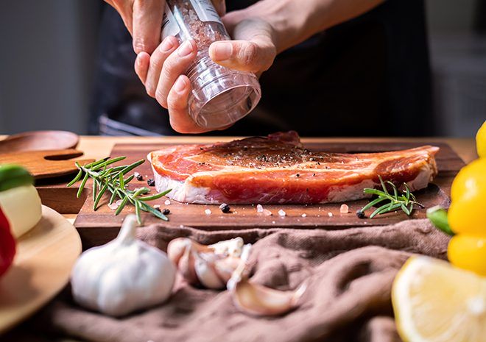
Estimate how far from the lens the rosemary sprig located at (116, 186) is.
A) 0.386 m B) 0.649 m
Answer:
B
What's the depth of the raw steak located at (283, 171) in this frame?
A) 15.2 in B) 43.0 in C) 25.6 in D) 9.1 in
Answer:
C
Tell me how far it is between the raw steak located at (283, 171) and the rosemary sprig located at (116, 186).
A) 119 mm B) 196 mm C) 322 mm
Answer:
A
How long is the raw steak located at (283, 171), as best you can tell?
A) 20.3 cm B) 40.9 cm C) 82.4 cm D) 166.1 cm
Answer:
A
